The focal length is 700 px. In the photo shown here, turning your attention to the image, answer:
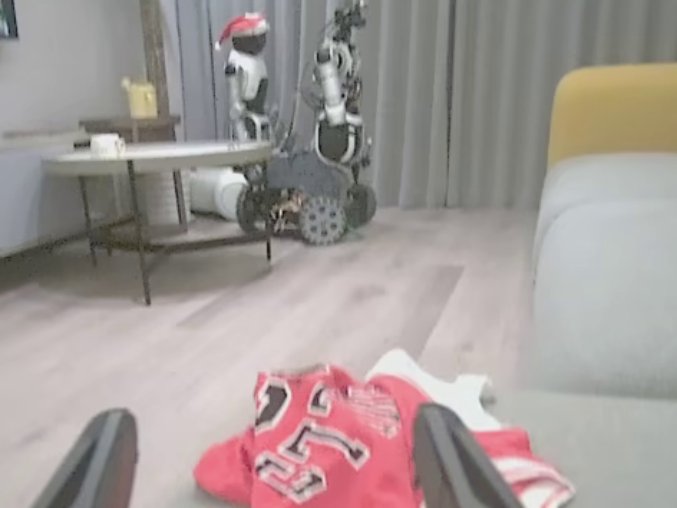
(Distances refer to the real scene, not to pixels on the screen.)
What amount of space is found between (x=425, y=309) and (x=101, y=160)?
1083 mm

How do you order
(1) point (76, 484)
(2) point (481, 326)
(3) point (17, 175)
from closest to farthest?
(1) point (76, 484) → (2) point (481, 326) → (3) point (17, 175)

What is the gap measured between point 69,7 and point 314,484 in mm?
3369

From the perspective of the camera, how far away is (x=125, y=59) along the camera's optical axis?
3704 millimetres

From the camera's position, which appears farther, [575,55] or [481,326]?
[575,55]

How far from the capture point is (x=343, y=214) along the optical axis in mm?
3186

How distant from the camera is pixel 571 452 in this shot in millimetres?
473

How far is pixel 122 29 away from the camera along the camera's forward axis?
144.98 inches

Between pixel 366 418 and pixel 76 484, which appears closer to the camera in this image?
pixel 76 484

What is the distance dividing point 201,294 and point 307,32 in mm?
2230

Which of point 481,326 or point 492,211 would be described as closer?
point 481,326

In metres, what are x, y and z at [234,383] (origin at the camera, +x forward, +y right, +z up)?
(1.586, -0.239, -0.299)

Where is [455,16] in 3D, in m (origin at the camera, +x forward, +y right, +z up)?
(3.868, 0.582, 1.189)

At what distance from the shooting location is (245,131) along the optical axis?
390.0 cm

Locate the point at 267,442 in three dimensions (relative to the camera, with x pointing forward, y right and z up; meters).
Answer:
(0.422, -0.044, -0.117)

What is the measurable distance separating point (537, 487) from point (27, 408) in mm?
1321

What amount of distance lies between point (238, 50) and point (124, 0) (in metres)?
0.629

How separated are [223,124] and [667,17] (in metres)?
2.324

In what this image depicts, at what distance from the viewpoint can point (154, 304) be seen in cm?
222.0

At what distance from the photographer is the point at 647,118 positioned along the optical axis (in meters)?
2.870

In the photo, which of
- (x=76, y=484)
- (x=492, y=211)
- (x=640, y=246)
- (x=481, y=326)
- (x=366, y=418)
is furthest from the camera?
(x=492, y=211)

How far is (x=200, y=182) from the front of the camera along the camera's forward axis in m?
3.789

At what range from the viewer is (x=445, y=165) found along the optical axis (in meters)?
4.017
